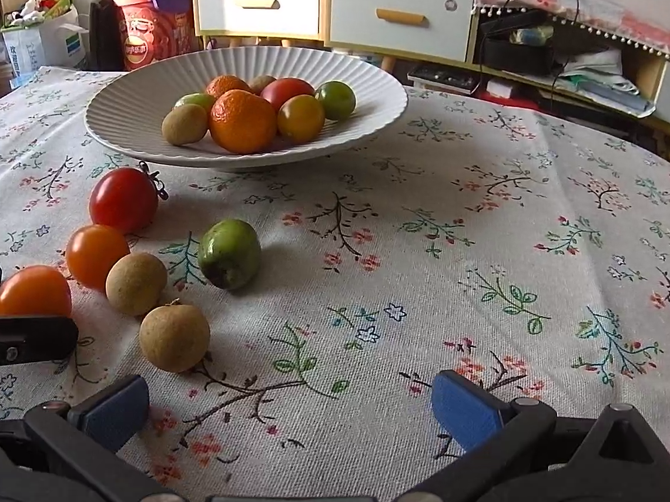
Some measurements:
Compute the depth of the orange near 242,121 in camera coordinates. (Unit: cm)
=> 23.6 cm
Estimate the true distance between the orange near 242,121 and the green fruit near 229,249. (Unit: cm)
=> 9.9 cm
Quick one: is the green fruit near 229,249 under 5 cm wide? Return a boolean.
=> true
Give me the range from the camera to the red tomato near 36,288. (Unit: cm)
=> 15.6 cm
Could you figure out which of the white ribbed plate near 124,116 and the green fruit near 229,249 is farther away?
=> the white ribbed plate
